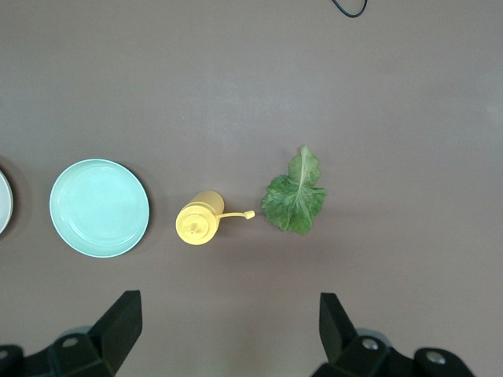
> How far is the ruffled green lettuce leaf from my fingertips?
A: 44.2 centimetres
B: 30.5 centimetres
A
